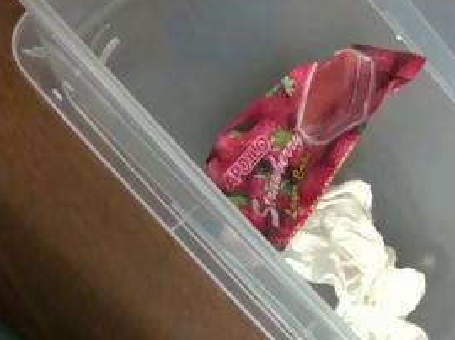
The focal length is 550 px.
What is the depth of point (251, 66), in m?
0.290
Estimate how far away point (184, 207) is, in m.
0.270
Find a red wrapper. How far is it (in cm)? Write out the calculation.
Location: (283, 148)
Edge pixels: (270, 91), (349, 151)
Size in the image = √((349 - 270)² + (151 - 91)²) = 99 px
Real size ≈ 5.0 cm
Depth = focal length × real size / size in the image = 550 × 5.0 / 99 = 27.8 cm
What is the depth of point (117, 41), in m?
0.270
